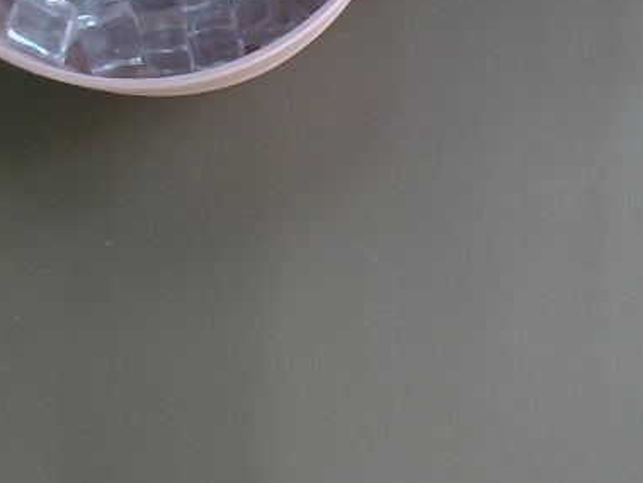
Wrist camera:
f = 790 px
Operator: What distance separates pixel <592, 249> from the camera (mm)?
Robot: approx. 360 mm
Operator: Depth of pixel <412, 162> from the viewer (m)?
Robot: approx. 0.368 m
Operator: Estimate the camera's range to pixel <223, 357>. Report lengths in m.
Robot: approx. 0.366 m
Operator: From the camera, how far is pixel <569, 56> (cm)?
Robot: approx. 36.8 cm
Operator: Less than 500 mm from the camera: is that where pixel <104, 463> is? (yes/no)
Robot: yes
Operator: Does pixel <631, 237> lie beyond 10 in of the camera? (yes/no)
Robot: yes
